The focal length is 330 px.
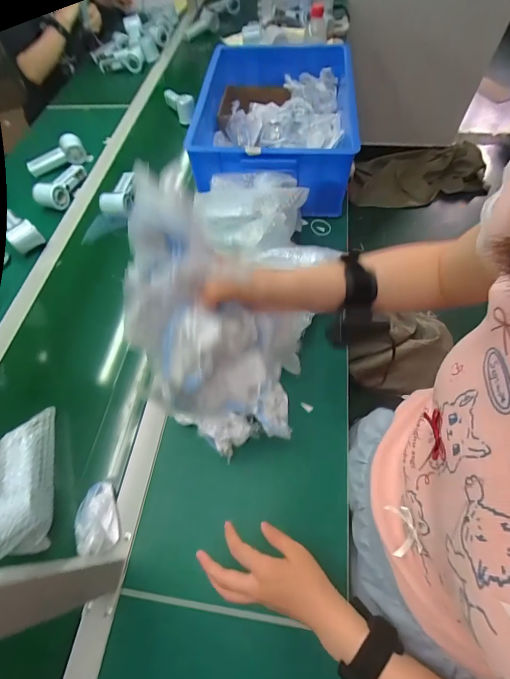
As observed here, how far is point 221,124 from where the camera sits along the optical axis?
0.80 meters

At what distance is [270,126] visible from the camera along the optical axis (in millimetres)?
802

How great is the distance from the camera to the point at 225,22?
46.49 inches

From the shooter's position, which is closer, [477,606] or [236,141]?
[477,606]

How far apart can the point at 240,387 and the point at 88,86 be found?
140.9 cm

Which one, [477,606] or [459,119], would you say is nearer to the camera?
[477,606]

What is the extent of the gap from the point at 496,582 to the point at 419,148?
2479 mm

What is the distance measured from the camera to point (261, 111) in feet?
2.57

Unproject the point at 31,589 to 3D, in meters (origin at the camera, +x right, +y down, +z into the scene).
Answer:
(-0.189, 0.212, 0.280)

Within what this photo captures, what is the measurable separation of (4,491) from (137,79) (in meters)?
1.30

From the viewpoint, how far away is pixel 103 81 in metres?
1.17

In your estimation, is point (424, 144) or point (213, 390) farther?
point (424, 144)

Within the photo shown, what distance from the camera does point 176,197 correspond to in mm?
296

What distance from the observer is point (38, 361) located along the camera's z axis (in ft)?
3.00

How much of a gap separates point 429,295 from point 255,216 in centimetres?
36.0

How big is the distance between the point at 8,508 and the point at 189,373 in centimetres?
36.3

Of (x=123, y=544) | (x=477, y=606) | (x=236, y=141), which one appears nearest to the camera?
(x=477, y=606)

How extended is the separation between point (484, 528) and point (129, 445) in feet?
1.61

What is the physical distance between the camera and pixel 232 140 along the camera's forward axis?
818mm

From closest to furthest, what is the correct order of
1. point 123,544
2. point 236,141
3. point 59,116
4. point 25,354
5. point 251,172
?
point 123,544 → point 251,172 → point 236,141 → point 25,354 → point 59,116

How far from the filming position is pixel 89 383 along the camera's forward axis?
0.99 metres

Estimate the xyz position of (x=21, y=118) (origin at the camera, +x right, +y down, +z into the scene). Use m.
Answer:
(-0.845, -0.801, 1.197)

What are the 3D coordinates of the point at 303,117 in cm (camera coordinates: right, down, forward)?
(12.1, -55.3, 82.1)
